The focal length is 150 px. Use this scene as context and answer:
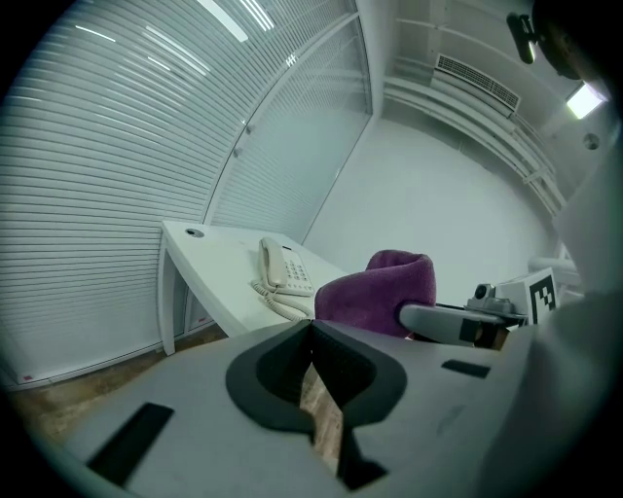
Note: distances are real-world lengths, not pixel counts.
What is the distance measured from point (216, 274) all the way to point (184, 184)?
373mm

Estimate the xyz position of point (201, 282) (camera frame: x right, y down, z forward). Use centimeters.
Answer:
(-24.7, 7.7, 27.3)

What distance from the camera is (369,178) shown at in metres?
1.40

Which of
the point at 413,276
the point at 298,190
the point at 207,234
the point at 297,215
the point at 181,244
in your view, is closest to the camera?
the point at 413,276

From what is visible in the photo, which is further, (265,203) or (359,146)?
(359,146)

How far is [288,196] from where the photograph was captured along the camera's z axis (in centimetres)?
99.9

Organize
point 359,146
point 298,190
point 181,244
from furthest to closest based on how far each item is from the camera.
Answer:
point 359,146 > point 298,190 > point 181,244

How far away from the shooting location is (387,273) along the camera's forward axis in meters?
0.13

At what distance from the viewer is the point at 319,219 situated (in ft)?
5.09

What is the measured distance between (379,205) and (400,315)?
4.868ft

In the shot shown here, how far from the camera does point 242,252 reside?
506mm

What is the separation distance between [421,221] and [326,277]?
125.6 cm

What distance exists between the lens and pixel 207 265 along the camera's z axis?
0.33 metres

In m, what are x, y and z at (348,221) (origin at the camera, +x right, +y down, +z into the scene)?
(0.347, -0.274, 1.475)

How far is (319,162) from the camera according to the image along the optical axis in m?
1.07

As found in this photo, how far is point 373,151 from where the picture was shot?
138.7 cm

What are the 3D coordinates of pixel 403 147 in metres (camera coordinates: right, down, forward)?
(1.012, -1.143, 1.323)

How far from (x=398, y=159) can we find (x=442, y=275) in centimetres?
135.1

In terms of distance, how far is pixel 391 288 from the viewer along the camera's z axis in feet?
0.42

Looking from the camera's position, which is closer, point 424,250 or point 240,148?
point 240,148

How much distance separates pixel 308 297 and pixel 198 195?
22.12 inches

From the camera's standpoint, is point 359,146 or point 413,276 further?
point 359,146

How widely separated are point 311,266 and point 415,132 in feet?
6.57
